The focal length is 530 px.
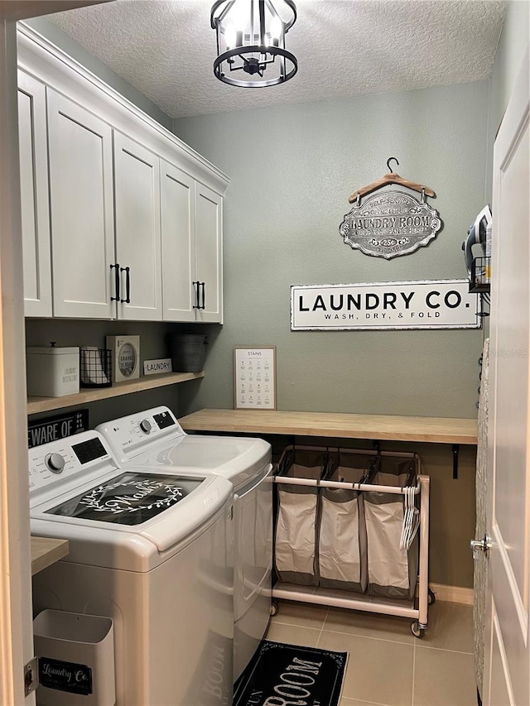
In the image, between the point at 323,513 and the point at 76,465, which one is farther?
the point at 323,513

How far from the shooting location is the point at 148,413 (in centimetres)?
260

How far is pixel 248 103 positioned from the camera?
3.02 meters

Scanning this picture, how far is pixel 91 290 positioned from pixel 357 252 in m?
1.56

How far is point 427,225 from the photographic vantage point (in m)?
2.85

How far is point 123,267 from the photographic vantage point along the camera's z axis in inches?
86.0

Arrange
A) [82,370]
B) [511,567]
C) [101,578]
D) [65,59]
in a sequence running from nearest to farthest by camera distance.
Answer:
[511,567]
[101,578]
[65,59]
[82,370]

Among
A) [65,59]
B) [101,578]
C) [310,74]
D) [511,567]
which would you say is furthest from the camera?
[310,74]

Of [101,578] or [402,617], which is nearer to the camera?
[101,578]

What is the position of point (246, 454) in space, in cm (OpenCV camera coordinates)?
(-8, 45, 237)

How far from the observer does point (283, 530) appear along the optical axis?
2736 mm

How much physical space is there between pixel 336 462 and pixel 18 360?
230 centimetres

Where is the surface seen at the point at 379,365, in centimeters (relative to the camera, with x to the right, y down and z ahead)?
(64, 7, 297)

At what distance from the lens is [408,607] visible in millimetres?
2592

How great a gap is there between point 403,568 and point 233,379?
1403 mm

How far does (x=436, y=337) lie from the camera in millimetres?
2877

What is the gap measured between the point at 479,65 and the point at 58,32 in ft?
6.41

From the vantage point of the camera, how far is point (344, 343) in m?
3.02

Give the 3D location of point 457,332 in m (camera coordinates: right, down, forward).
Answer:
(1.03, -0.11, 2.84)

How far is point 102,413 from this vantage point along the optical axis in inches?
101

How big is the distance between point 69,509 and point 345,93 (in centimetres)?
250

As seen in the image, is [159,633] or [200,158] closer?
[159,633]

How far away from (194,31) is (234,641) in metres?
2.53
